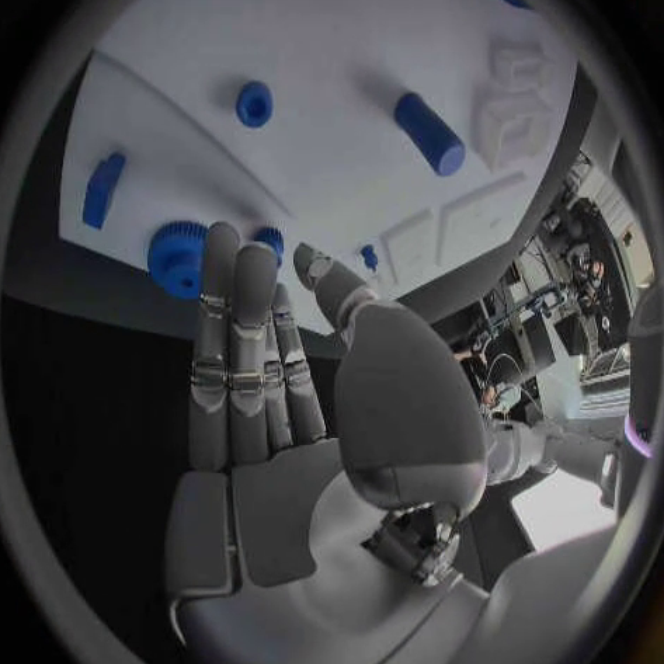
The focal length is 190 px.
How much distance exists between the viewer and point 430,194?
132 millimetres

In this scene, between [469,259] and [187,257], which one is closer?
[187,257]

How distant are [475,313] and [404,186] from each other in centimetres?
137.7

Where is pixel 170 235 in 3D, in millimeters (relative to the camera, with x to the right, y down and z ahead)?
(-102, -50, 88)

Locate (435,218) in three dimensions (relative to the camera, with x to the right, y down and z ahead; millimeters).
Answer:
(103, -90, 159)

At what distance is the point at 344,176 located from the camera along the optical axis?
10.3 cm

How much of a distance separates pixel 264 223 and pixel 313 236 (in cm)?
4.2

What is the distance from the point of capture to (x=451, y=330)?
122.2 centimetres

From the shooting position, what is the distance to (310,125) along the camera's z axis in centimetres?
7.1

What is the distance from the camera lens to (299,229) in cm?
13.6

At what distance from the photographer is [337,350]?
54.9cm

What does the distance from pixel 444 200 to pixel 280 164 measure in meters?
0.14

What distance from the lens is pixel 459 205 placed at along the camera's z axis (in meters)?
0.14

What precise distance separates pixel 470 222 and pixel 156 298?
34.3cm

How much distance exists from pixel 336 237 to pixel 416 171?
0.256 ft

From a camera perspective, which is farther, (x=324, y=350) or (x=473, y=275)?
(x=324, y=350)

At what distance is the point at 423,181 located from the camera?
0.12 meters

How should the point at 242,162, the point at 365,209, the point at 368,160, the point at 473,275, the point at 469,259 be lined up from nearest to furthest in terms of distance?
1. the point at 242,162
2. the point at 368,160
3. the point at 365,209
4. the point at 469,259
5. the point at 473,275

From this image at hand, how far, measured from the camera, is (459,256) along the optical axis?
0.24 m

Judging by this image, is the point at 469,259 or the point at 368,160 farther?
the point at 469,259

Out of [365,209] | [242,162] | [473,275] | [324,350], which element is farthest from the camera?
[324,350]

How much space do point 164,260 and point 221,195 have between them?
5.4 centimetres

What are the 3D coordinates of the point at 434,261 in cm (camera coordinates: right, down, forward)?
(14.1, -7.7, 23.2)
